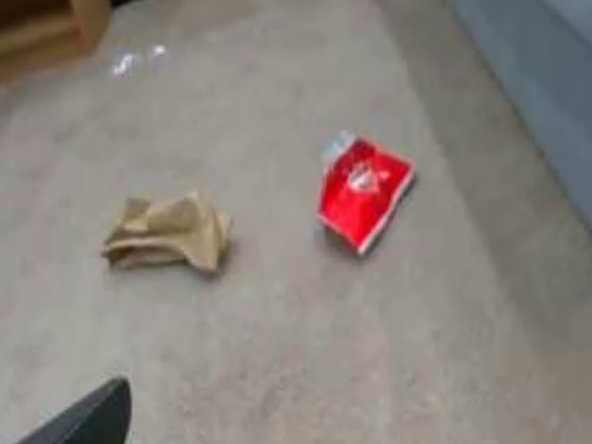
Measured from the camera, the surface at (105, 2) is 76 inches away.
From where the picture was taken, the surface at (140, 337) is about 32 inches away.
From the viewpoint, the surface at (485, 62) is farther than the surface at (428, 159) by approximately 7 inches.
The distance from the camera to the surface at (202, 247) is 34 inches.
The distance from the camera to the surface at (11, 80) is 68 inches.
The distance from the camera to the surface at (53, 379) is 31 inches.
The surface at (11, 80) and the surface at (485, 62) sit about 46 inches from each other.
